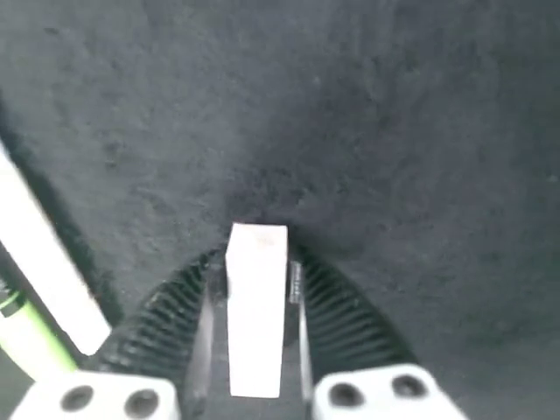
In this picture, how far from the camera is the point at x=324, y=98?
0.102 metres.
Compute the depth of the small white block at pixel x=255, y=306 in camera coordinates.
0.121 metres.
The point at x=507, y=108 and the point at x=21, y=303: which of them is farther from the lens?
The point at x=21, y=303.
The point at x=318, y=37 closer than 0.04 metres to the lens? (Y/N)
N.
